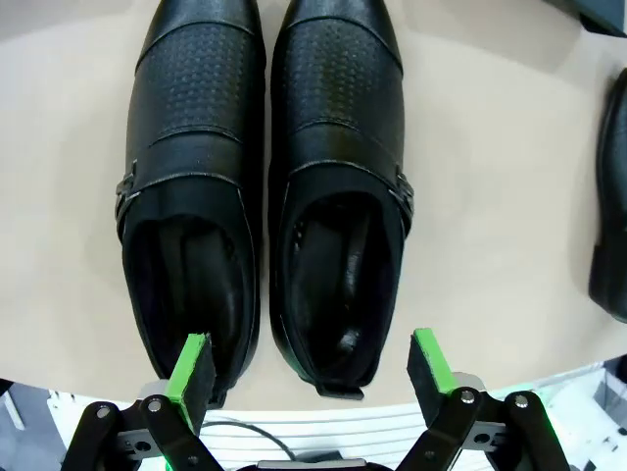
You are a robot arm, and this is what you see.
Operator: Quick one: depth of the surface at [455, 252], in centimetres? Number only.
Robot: 27.8
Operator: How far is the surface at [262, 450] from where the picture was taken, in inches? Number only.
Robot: 18.4
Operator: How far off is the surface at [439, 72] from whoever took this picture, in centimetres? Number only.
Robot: 23.8
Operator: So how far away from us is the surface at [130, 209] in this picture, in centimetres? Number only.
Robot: 14.4
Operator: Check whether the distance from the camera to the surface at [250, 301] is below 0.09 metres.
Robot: No.
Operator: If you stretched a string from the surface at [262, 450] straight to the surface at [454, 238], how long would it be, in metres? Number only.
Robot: 0.419
